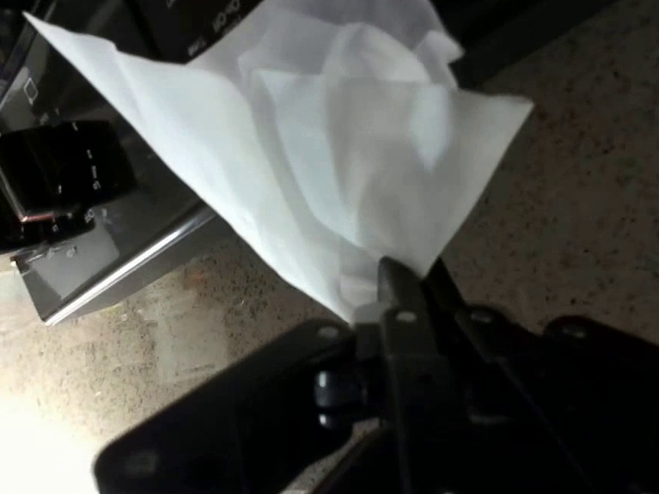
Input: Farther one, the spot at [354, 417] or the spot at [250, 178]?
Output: The spot at [250, 178].
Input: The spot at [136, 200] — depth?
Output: The spot at [136, 200] sits about 0.310 m away.
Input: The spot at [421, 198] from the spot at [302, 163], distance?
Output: About 0.037 m apart.
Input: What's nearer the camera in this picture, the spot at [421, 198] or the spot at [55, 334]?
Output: Going with the spot at [421, 198].
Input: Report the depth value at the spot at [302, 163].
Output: I'd estimate 0.171 m.
